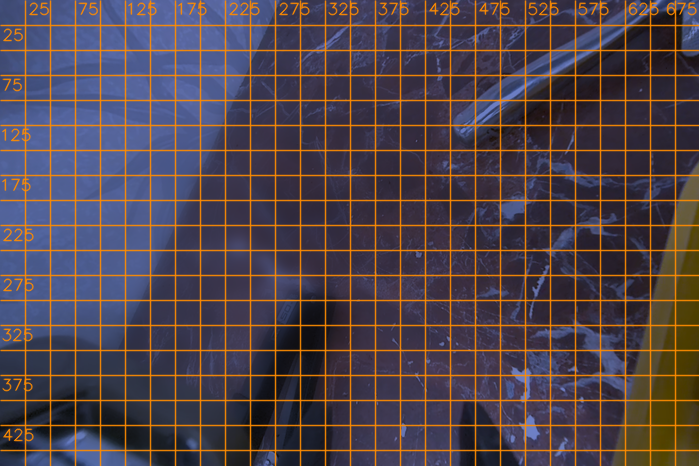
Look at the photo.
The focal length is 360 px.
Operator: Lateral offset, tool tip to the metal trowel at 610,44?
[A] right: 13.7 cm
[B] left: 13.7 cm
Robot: [A] right: 13.7 cm
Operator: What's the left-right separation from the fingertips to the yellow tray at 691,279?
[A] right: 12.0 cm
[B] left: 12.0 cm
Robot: [A] right: 12.0 cm
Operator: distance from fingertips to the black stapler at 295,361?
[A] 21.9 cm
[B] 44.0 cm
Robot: [A] 21.9 cm
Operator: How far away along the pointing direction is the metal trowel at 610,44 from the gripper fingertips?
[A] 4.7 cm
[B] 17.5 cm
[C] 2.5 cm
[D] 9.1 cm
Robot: [B] 17.5 cm
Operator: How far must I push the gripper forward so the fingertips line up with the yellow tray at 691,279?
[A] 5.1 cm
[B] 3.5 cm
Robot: [A] 5.1 cm
